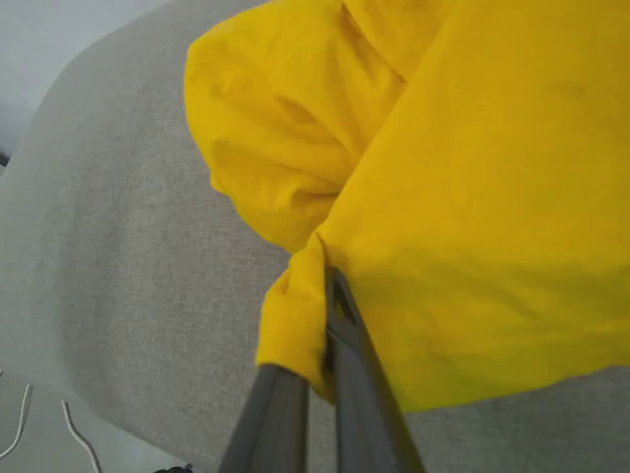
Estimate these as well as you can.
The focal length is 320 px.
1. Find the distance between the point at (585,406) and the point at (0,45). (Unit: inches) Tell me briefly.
Roughly 46.1 in in a straight line.
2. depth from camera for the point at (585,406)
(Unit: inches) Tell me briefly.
It's about 4.4 in away.
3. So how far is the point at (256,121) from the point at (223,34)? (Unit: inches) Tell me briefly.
Roughly 2.2 in.
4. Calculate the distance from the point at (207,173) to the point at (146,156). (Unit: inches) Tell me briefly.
I get 2.9 in.
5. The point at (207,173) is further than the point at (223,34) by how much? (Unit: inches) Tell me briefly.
by 2.2 in
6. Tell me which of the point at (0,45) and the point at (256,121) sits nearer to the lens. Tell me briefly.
The point at (256,121) is closer to the camera.
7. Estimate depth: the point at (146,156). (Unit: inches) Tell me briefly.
Estimated at 10.1 in.
